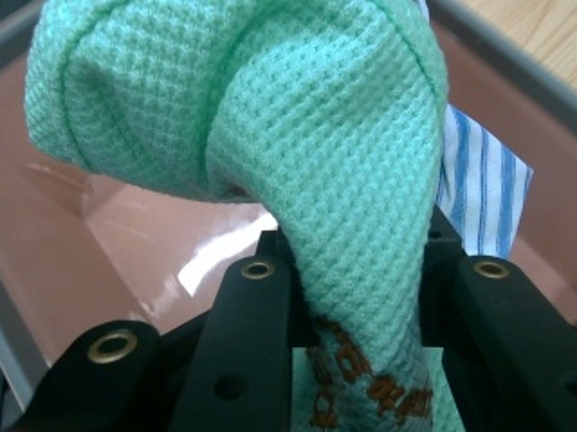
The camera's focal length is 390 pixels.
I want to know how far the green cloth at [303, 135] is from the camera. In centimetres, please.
7.5 cm
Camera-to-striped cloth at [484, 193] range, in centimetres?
18.1 cm
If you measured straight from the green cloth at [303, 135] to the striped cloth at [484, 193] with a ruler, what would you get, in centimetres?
13.9 cm
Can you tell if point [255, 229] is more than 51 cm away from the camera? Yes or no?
no
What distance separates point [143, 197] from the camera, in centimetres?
24.3 cm
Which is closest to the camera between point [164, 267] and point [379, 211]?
point [379, 211]
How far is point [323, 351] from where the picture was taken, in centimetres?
8.1 cm
